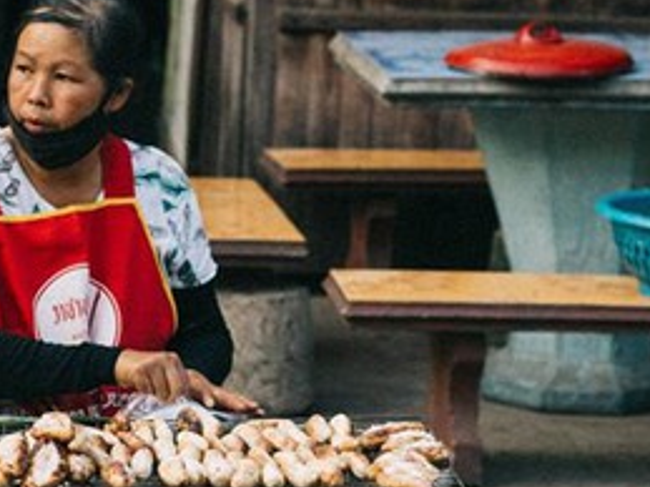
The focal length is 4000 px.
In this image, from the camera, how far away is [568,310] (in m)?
11.6

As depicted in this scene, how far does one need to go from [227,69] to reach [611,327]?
4.75 m

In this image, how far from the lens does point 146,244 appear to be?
8260 millimetres

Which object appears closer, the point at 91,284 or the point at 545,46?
the point at 91,284

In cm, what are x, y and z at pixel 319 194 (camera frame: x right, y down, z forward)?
(-2, -19, 1551)

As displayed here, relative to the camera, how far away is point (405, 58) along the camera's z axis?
1274 centimetres

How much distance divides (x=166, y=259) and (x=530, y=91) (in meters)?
3.95

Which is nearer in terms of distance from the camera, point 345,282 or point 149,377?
point 149,377

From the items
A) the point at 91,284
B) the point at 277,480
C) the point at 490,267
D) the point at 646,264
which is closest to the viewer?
the point at 277,480

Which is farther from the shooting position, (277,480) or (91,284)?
(91,284)

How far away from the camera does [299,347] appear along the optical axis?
12.8m

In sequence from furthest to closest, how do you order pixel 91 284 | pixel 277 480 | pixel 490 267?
pixel 490 267 > pixel 91 284 > pixel 277 480

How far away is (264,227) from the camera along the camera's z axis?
1278 cm

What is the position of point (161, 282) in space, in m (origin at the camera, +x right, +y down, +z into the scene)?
(-0.34, 0.08, 8.29)

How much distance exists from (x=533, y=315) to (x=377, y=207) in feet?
10.4

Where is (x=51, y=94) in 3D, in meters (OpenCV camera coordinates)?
(-0.54, -0.30, 7.94)

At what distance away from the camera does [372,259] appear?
14.7 metres

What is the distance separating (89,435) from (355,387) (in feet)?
21.0

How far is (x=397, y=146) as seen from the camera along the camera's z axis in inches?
602

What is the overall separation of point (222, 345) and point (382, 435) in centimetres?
92

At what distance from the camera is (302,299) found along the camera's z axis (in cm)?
1279

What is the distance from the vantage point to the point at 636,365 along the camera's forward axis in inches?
525

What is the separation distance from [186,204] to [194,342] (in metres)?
0.29
